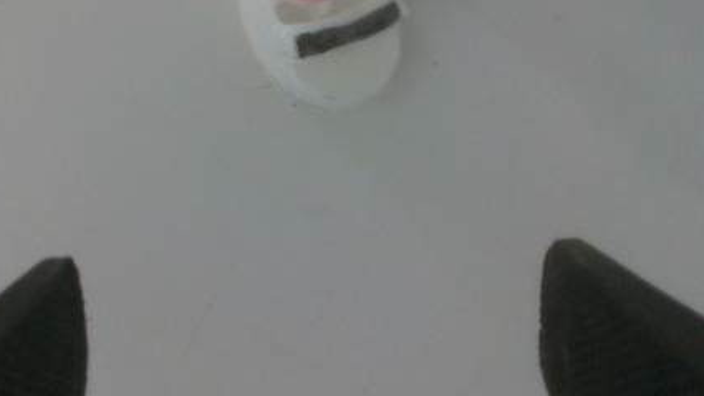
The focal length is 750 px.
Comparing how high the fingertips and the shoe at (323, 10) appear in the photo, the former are lower.
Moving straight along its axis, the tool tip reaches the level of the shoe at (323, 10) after 17.7 centimetres.
